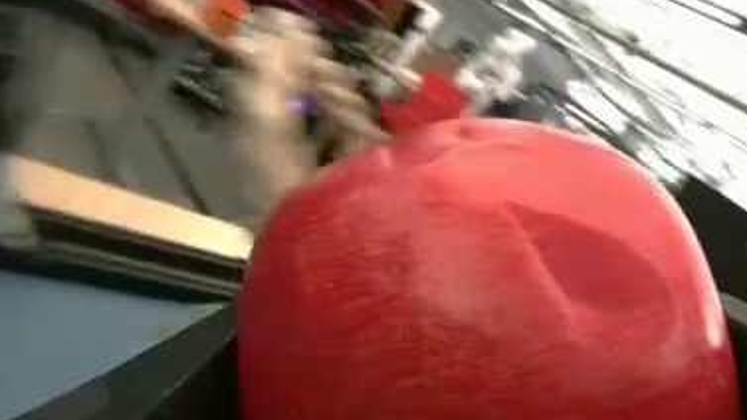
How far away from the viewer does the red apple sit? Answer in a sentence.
The photo places the red apple at a depth of 74 mm.
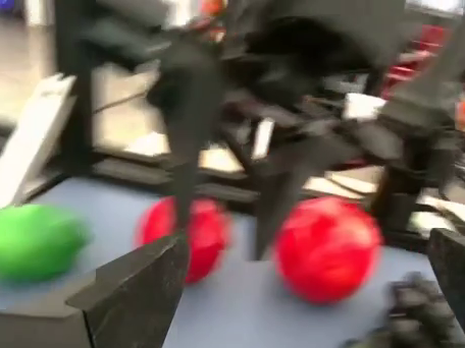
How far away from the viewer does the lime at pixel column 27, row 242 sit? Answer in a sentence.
The photo places the lime at pixel column 27, row 242 at a depth of 204 mm.
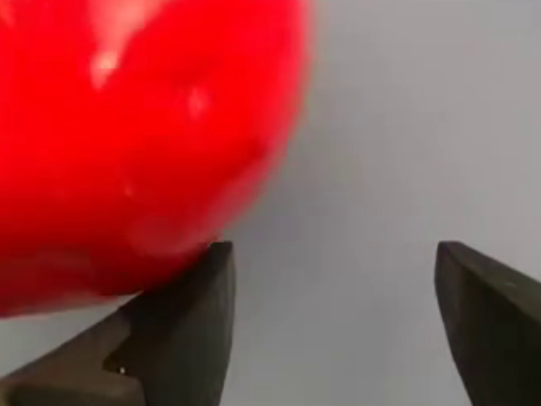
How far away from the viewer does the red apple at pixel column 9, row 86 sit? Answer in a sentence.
The photo places the red apple at pixel column 9, row 86 at a depth of 60 mm.
